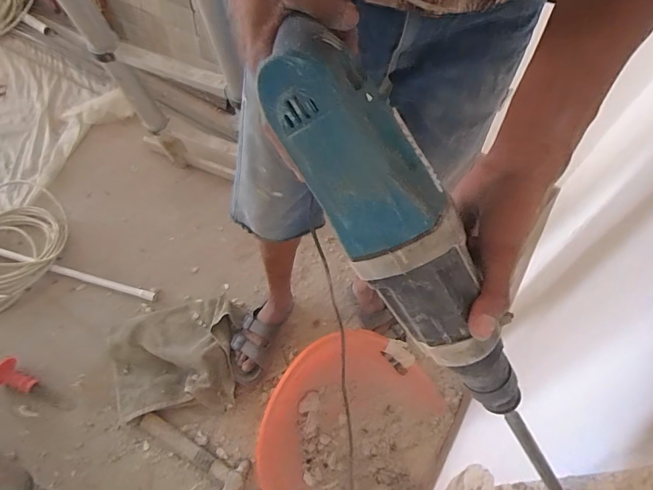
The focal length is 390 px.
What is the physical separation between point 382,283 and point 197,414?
33.42 inches

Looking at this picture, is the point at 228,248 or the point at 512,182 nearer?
the point at 512,182

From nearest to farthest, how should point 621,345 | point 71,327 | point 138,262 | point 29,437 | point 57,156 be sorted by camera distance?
point 621,345 < point 29,437 < point 71,327 < point 138,262 < point 57,156

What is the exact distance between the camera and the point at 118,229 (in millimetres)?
1231

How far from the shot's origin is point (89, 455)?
0.884 meters

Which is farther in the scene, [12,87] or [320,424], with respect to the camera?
[12,87]

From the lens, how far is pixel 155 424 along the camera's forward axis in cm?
92.2

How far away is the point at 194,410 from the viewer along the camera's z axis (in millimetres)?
951

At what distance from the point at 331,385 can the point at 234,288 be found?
1.285ft

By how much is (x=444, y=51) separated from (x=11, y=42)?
6.866 ft

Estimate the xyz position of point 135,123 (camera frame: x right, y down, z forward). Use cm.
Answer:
(-79.3, -50.4, 154.9)

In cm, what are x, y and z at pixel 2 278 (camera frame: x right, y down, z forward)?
(-88.7, 8.9, 103.5)

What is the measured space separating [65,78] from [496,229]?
1939 mm

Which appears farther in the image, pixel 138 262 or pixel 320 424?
pixel 138 262

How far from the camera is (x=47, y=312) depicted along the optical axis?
1.054m

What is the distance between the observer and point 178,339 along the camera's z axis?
102.6 cm

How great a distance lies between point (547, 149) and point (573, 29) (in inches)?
4.50

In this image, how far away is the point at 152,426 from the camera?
918 mm

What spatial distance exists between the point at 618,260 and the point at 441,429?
1.956ft

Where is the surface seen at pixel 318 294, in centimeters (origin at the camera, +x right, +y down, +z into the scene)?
(-2.8, 14.6, 116.9)

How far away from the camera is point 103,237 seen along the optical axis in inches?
47.03

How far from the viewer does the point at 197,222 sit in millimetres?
1264

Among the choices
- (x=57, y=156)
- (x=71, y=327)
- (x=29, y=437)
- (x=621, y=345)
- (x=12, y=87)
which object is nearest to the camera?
(x=621, y=345)
